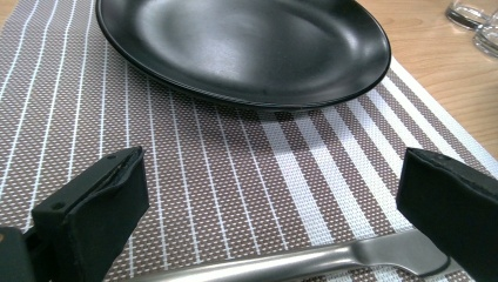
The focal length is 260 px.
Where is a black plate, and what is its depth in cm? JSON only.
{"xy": [281, 55], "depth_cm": 19.7}
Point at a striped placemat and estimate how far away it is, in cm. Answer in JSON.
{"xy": [271, 182], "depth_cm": 13.3}
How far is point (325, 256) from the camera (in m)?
0.111
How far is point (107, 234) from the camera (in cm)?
6.5
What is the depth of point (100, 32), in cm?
18.9
